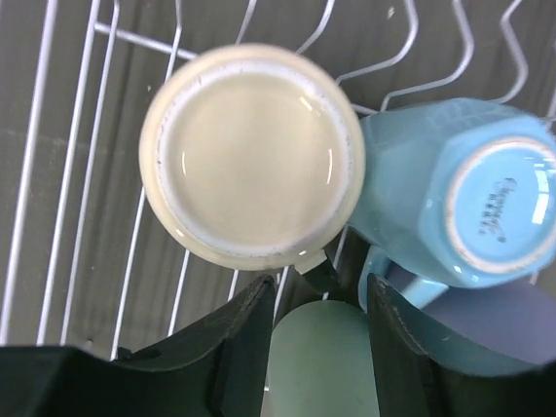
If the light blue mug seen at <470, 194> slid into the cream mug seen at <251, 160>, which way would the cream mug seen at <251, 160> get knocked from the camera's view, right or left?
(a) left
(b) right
(a)
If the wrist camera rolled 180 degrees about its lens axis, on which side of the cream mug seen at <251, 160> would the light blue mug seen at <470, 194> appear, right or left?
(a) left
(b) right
(a)
